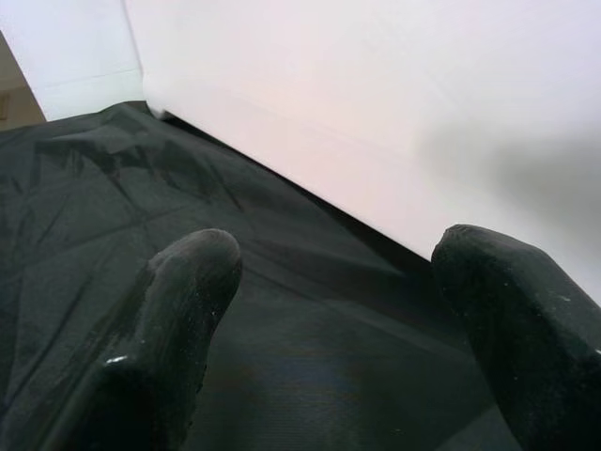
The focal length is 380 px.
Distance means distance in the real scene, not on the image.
From the spot at (181,128), how far is the spot at (52,279)? Round it.
22 cm
What distance is there between the spot at (163,273) and the spot at (294,248)? Round it.
17 cm
Can you see whether the spot at (110,185) or the spot at (102,148) is farther from the camera?
the spot at (102,148)
Check the photo: how much farther is the spot at (52,279) than the spot at (193,278)? Round it.
15 cm
What is the depth value of the spot at (163,273)? Round it.
7 cm
the depth at the spot at (181,128)? Round it.
40 cm
How far is the spot at (294,248) from where the picture was taken? Round it.
24 cm
